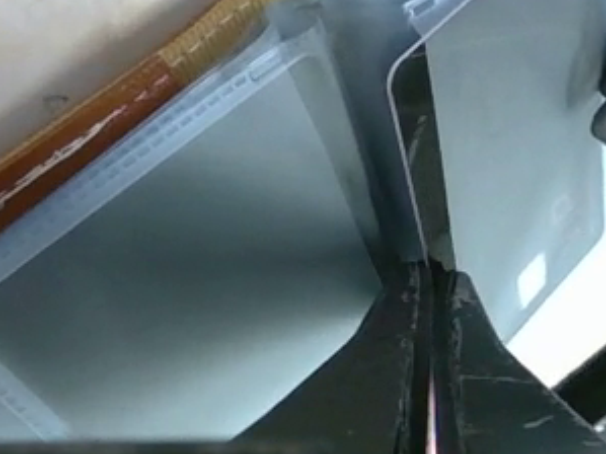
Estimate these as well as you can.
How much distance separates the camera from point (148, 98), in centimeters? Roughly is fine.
Approximately 11cm
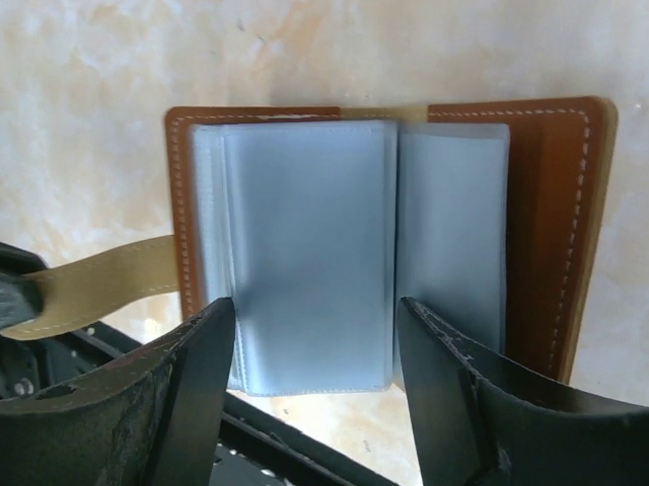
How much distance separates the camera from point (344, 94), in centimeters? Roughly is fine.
Approximately 16cm
